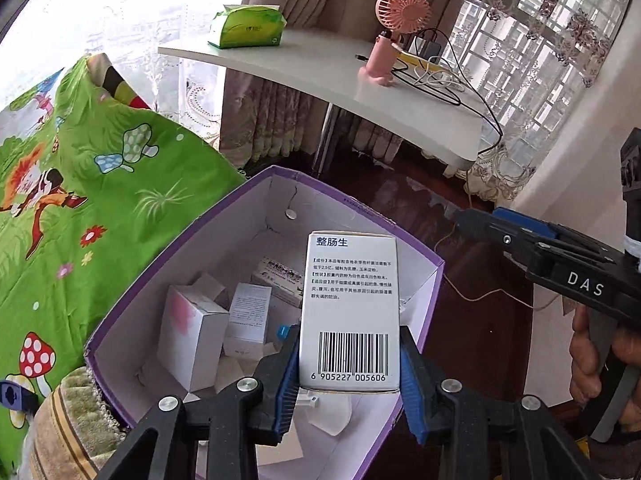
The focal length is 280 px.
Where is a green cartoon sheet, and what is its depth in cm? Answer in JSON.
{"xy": [145, 189], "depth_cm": 23.5}
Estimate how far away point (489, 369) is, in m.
0.91
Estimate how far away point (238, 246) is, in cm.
35.0
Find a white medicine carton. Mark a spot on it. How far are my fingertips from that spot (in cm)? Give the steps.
Where the fingertips would meet: pixel (346, 332), depth ≈ 13.1 cm
White medicine carton: pixel (351, 297), depth ≈ 11.0 cm
Forward = object depth − fingertip depth = 11.0 − 13.1 = -2.1 cm
Right of the fingertips ≈ 0.2 cm
Down from the fingertips ≈ -2.0 cm
Straight-line distance = √(forward² + right² + down²) = √((-2.1)² + 0.2² + (-2.0)²) = 2.9 cm
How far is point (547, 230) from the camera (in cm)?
17.8
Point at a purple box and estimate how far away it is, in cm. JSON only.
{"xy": [249, 227], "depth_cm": 35.4}
